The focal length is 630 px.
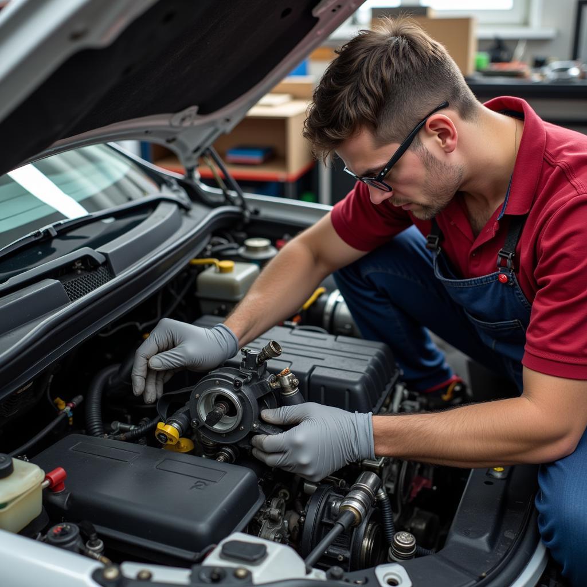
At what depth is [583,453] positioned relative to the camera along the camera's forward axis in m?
1.14

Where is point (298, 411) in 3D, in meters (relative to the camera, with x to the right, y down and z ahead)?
(0.01, 0.22, 1.16)

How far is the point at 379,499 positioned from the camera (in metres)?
1.16

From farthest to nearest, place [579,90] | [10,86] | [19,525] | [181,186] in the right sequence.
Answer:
[579,90] > [181,186] > [19,525] > [10,86]

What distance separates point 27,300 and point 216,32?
59 cm

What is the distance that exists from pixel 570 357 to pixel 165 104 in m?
0.97

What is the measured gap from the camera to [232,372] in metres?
1.17

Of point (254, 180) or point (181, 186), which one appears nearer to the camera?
point (181, 186)

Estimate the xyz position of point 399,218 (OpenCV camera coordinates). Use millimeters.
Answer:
(269, -189, 1604)

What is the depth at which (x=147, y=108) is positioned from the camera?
1.35m

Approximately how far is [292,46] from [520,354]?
0.87 m

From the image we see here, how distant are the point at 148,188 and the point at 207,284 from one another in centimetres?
35

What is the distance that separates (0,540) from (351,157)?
897mm

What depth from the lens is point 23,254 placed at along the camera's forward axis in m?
1.27

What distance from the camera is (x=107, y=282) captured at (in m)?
1.28

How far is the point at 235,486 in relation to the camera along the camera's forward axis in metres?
1.00

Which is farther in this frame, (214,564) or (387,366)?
(387,366)

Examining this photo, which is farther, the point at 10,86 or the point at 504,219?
the point at 504,219

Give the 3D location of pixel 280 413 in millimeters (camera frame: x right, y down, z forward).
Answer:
(-25, 219, 1162)

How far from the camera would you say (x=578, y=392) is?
43.0 inches

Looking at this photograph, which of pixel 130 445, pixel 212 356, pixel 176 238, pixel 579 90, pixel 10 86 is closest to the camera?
pixel 10 86

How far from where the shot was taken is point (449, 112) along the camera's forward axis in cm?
125

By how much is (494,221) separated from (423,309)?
40cm
